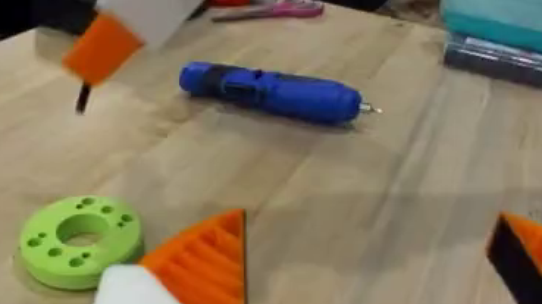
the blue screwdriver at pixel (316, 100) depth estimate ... 57.5cm
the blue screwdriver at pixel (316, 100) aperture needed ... 4.3cm
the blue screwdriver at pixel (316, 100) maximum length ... 23.5cm
